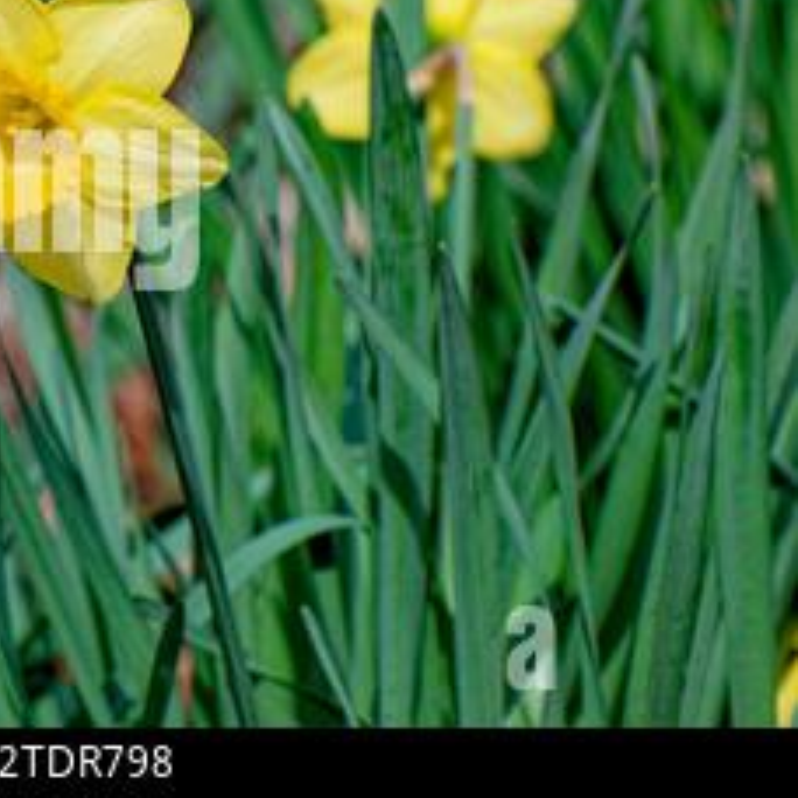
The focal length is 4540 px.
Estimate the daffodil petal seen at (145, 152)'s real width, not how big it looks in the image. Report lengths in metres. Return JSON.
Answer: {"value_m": 0.024}
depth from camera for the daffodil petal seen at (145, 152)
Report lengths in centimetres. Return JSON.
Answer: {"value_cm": 94.4}
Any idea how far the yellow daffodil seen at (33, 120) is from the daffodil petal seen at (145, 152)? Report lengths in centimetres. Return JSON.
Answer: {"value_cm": 3.4}
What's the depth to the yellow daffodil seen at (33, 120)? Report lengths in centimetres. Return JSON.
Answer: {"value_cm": 96.8}
